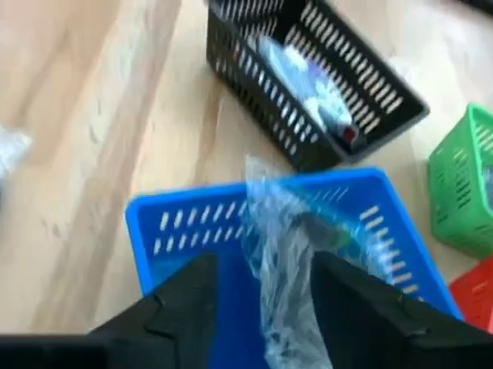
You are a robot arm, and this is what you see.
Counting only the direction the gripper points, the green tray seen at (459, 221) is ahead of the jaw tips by 14cm.
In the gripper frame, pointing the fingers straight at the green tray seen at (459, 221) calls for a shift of 16cm right and 5cm down.
